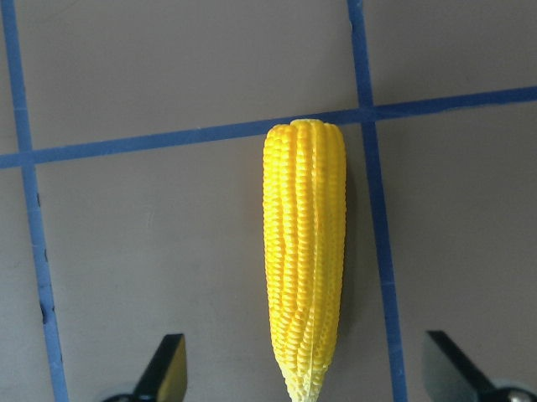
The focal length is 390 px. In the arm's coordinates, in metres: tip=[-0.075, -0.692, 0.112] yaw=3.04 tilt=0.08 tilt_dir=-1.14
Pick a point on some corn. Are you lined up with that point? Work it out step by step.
Corn: at (304, 169)
Spot straight below the gripper: (296, 295)
Gap right in the picture ~ 0.004 m
Gap up in the picture ~ 0.075 m
Picture right, in the arm's axes = (cos(yaw), sin(yaw)) = (cos(3.04), sin(3.04)) = (-0.995, 0.101)
Picture up, in the arm's axes = (-sin(yaw), cos(yaw)) = (-0.101, -0.995)
Move = gap right * picture right + gap up * picture up = 0.004 * (-0.995, 0.101) + 0.075 * (-0.101, -0.995) = (-0.012, -0.074) m
Target = tip + move = (-0.075, -0.692) + (-0.012, -0.074) = (-0.087, -0.766) m
Distance to move = sqrt((-0.012)**2 + (-0.074)**2) = 0.075 m
Lined up (within 0.02 m)? 0.075 >= 0.02, so no
